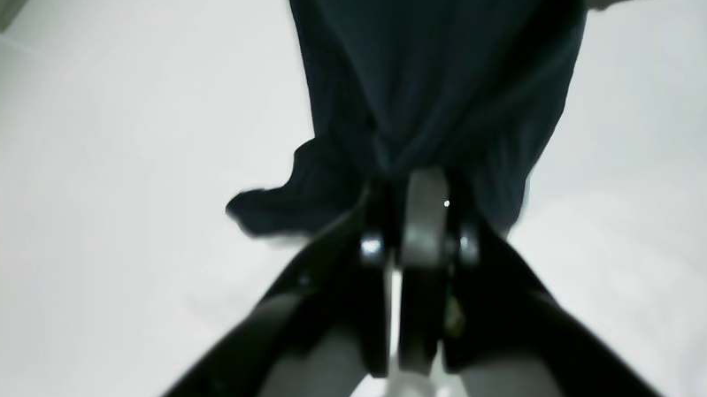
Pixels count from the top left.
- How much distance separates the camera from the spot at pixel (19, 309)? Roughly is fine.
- 41 centimetres
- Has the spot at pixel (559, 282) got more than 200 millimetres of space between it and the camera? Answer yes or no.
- yes
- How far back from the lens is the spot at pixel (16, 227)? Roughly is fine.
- 42 centimetres
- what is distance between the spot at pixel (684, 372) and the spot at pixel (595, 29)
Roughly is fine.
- 25 centimetres
